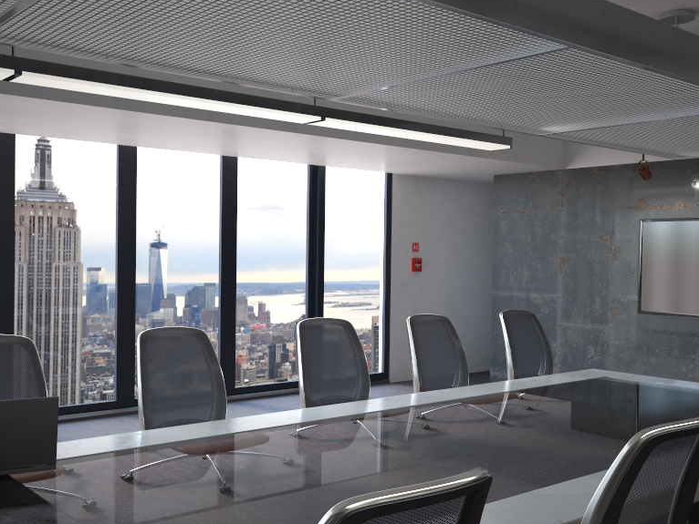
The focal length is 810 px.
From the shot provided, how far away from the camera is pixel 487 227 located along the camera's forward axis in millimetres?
11051

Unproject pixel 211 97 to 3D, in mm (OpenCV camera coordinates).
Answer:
(-829, -989, 4839)

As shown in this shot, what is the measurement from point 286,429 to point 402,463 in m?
0.75

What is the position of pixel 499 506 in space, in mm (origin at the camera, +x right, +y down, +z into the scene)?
(482, 787, 2608)

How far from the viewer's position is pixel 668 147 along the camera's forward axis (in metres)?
5.54

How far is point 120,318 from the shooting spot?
25.1 ft

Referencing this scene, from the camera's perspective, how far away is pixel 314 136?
6.74m

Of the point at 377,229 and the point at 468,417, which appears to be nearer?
the point at 468,417

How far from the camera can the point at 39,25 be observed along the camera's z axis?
271 centimetres

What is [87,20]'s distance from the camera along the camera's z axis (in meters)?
2.65

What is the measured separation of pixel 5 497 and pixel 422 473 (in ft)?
4.75

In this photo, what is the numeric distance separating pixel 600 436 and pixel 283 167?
584 cm

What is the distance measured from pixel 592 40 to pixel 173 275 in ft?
19.2

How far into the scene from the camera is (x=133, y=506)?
2.53 metres

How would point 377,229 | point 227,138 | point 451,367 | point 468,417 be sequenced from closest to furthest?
point 468,417, point 451,367, point 227,138, point 377,229

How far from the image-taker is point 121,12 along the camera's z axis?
256 cm

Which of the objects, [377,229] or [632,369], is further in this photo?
[377,229]

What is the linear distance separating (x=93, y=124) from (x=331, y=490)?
4393 mm

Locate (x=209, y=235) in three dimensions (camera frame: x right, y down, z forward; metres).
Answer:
(-1.44, -0.27, 8.31)

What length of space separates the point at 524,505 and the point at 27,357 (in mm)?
2300

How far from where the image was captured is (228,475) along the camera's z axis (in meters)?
2.91

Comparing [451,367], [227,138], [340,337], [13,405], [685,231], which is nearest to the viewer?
[13,405]

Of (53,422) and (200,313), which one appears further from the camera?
(200,313)
